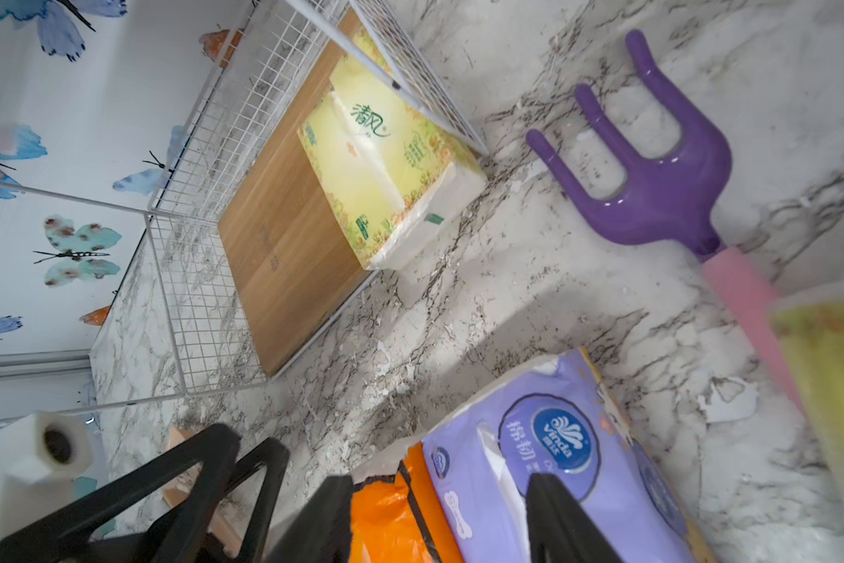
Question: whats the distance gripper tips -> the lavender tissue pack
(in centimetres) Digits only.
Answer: 9.2

